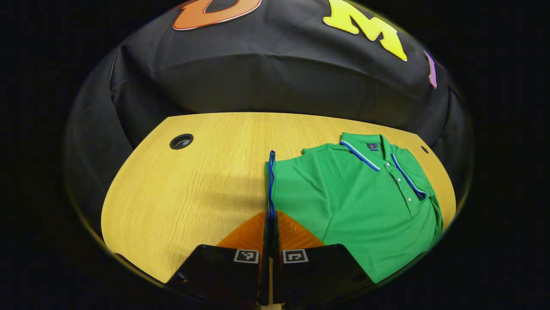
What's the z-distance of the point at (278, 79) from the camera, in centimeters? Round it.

29 cm.

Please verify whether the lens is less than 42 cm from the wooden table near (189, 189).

yes

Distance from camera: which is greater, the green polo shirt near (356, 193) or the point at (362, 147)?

The point at (362, 147) is farther.

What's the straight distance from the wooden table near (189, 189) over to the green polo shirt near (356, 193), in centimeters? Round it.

I get 25 cm.

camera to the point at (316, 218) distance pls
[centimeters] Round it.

Roughly 15 cm.

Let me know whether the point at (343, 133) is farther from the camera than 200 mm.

yes

